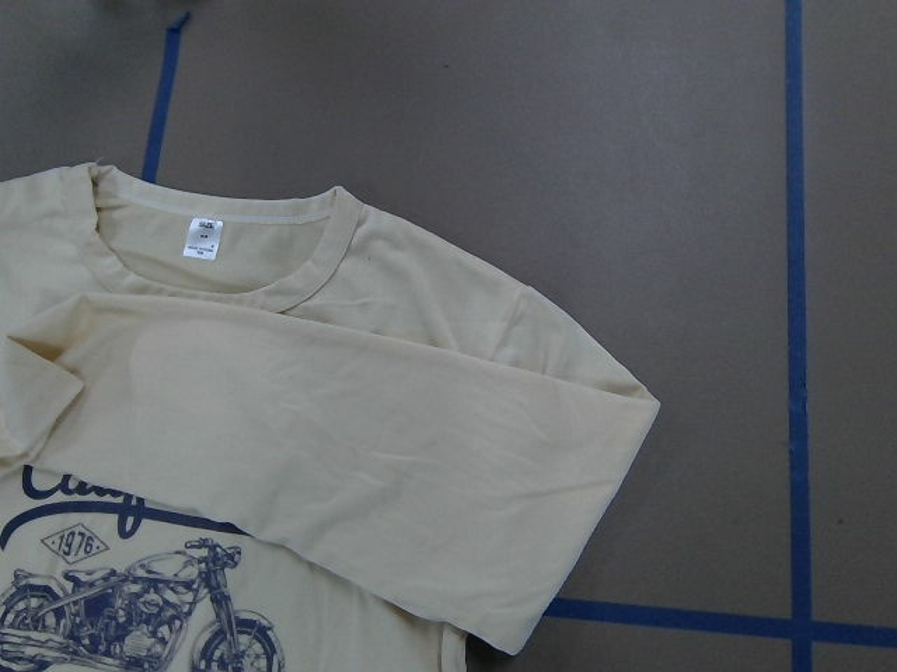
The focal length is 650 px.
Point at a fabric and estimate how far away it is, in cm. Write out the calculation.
Position in the image: (430, 434)
Endpoints: (218, 519), (373, 209)
Size in pixels = sqrt((373 - 218)^2 + (519 - 209)^2) = 347 px
Actual size ≈ 20.2 cm
Depth = focal length * actual size / size in pixels = 650 * 20.2 / 347 = 37.8 cm
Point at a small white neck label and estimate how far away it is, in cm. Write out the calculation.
Position in the image: (203, 237)
Endpoints: (199, 258), (206, 218)
Size in pixels = sqrt((206 - 199)^2 + (258 - 218)^2) = 41 px
Actual size ≈ 2.6 cm
Depth = focal length * actual size / size in pixels = 650 * 2.6 / 41 = 41.2 cm
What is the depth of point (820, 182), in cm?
38.3
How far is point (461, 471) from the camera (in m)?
0.358
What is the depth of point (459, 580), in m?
0.340
